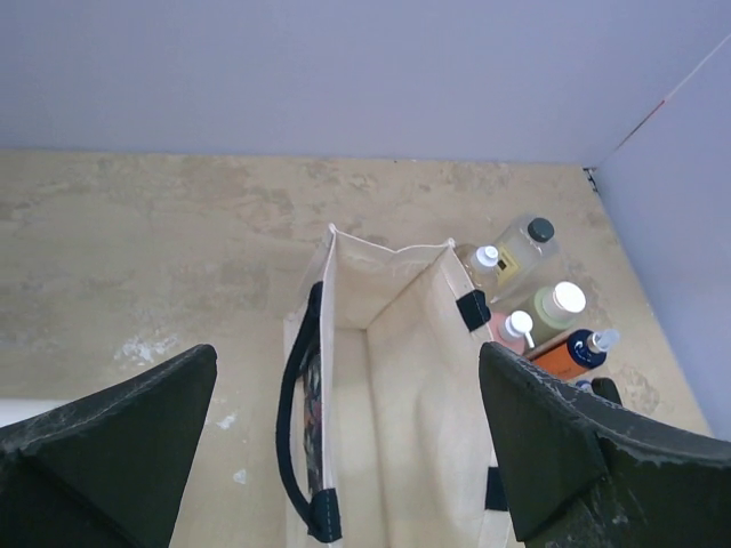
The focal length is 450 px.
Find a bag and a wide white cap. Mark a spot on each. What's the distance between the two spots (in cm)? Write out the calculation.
Bag: pixel (386, 331), depth: about 62.5 cm
Wide white cap: pixel (564, 303), depth: about 60.2 cm
Difference in the image plane: about 24.5 cm
Depth difference = 62.5 - 60.2 = 2.3 cm
Total distance = sqrt(difference in the image plane^2 + depth difference^2) = sqrt(24.5^2 + 2.3^2) = 24.6 cm
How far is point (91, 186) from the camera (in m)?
0.681
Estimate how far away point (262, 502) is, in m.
0.541
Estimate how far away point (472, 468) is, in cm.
43.2
